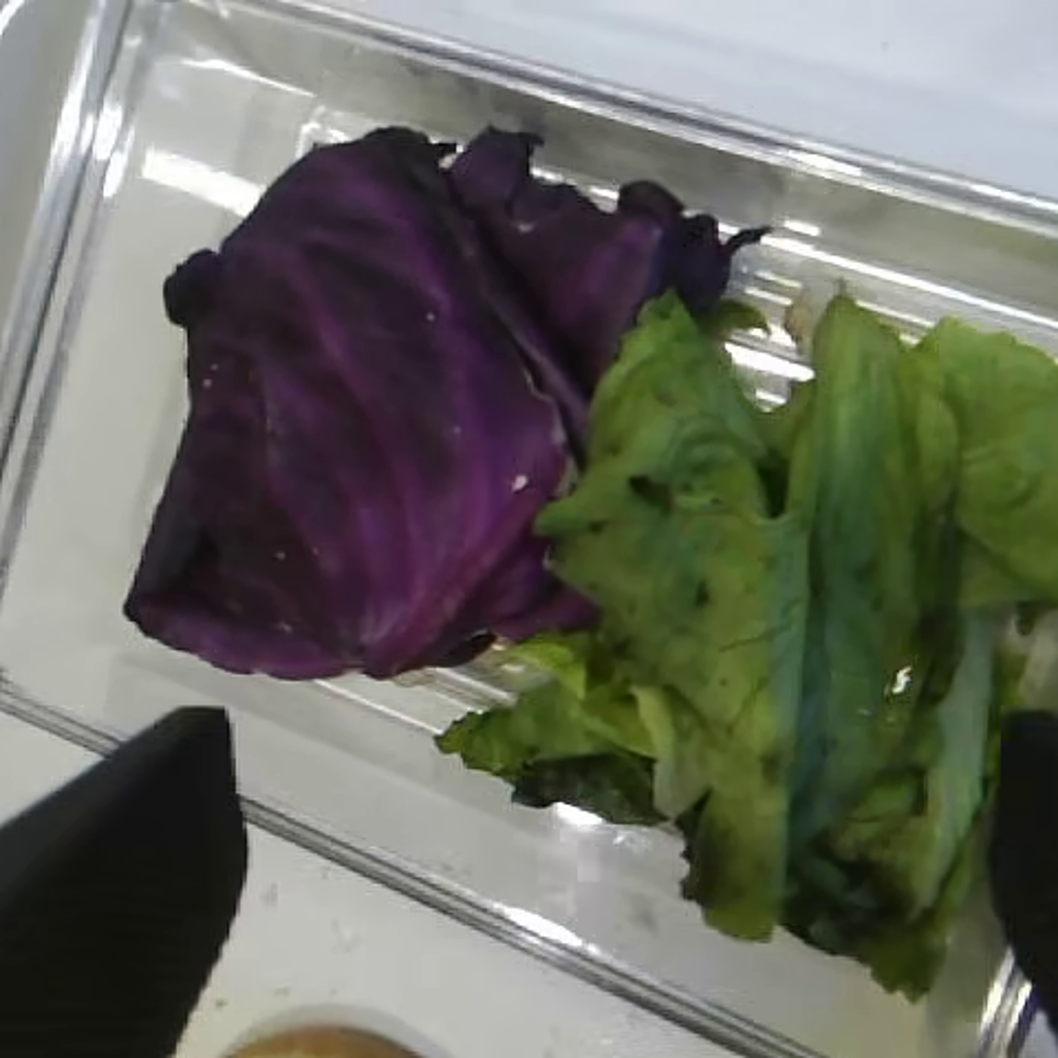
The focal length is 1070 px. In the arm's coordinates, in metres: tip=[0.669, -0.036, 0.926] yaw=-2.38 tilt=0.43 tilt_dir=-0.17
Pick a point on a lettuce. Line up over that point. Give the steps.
Lettuce: at (834, 598)
Spot straight below the gripper: (705, 690)
Gap right in the image ≈ 0.019 m
Gap up in the image ≈ 0.013 m
Image right, in the arm's axes = (cos(yaw), sin(yaw)) = (cos(-2.38), sin(-2.38)) = (-0.724, -0.690)
Image up, in the arm's axes = (-sin(yaw), cos(yaw)) = (0.690, -0.724)
Move = gap right · image right + gap up · image up = 0.019 · (-0.724, -0.690) + 0.013 · (0.690, -0.724) = (-0.005, -0.023) m
New position = tip + move = (0.669, -0.036) + (-0.005, -0.023) = (0.664, -0.059) m
Distance to move = √((-0.005)² + (-0.023)²) = 0.024 m
Lined up before the move (within 0.02 m)? 0.024 ≥ 0.02, so no
